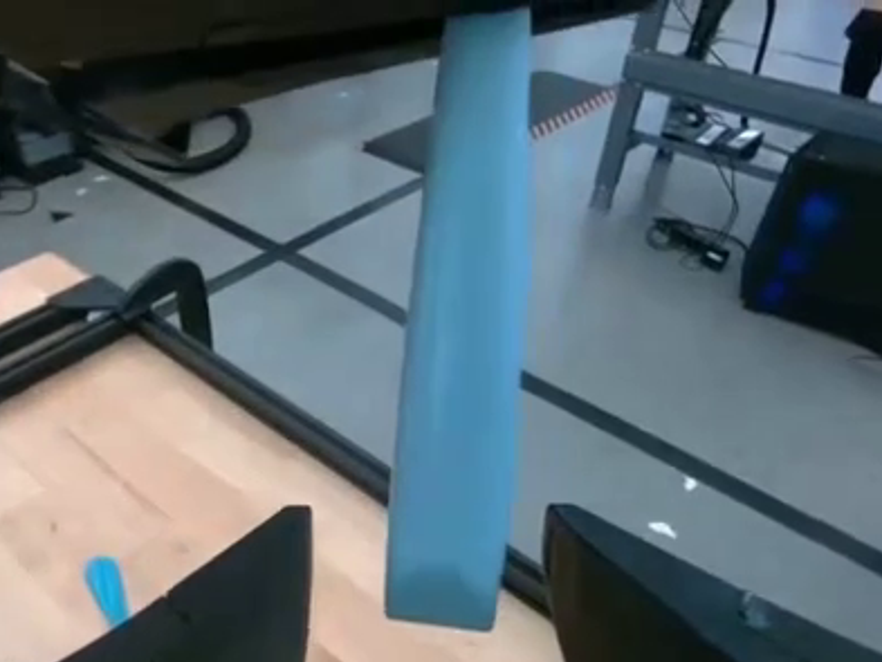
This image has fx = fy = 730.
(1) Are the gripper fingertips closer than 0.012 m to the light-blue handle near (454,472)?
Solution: nope
